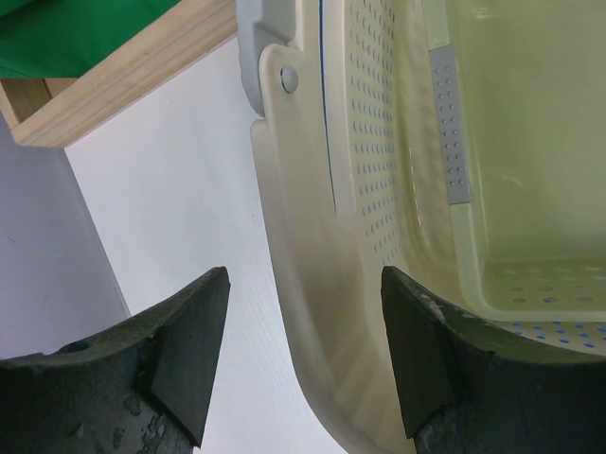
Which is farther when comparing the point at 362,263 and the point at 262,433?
the point at 262,433

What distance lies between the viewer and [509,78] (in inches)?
9.93

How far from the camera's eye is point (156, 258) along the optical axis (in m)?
0.374

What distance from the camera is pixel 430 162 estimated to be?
0.270 metres

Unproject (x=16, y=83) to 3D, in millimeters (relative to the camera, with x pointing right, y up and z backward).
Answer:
(-283, 138, -353)

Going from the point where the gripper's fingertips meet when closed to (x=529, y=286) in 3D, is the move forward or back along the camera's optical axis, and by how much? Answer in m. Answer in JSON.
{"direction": "forward", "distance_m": 0.085}

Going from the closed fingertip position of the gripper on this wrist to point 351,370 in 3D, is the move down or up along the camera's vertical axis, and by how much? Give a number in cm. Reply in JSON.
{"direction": "down", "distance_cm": 3.4}

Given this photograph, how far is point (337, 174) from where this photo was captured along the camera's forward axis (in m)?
0.146

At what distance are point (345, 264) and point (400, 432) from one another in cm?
6.5

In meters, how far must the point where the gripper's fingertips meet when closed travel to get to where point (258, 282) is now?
0.200

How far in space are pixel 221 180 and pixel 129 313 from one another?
18.9 cm

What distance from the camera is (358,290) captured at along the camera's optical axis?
0.151 m

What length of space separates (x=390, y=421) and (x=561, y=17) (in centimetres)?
26.8

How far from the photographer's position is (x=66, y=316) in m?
0.361

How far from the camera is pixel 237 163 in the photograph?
33.2 cm

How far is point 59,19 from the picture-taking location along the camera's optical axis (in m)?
0.314

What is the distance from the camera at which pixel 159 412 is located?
8.0 cm

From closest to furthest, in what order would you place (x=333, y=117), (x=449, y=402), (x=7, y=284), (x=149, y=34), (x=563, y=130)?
(x=449, y=402) → (x=333, y=117) → (x=563, y=130) → (x=149, y=34) → (x=7, y=284)

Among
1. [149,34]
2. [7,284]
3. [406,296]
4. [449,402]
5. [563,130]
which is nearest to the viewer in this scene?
[449,402]

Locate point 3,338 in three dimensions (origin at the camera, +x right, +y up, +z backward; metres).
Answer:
(-0.266, -0.097, -0.318)

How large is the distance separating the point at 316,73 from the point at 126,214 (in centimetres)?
31.1

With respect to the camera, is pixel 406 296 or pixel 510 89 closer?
pixel 406 296

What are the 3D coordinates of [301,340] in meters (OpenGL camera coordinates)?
(-0.003, -0.039, -0.125)

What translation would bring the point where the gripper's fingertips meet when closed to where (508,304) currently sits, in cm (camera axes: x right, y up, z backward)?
(12.4, -2.8, -7.3)

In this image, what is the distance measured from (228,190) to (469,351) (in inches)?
11.52

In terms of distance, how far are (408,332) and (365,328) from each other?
4.3 centimetres

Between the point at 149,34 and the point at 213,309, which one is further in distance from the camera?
the point at 149,34
